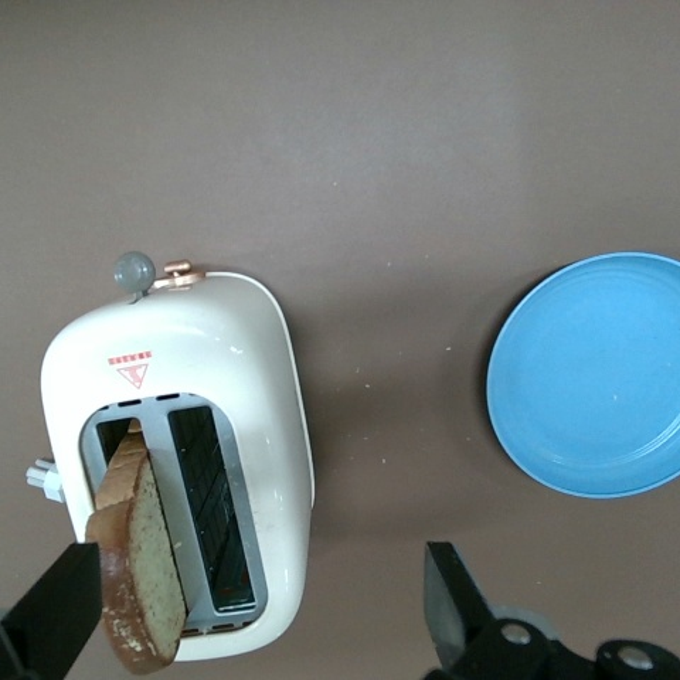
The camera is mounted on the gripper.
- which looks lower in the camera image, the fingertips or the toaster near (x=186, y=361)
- the fingertips
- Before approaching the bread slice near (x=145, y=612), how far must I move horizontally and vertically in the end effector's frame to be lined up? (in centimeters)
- left 6.4 cm; down 7.4 cm
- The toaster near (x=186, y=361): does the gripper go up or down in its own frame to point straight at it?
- up
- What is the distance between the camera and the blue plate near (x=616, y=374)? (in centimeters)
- 44.2 cm
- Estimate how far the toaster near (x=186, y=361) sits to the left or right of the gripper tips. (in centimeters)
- left 4.9 cm
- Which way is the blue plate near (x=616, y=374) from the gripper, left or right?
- right
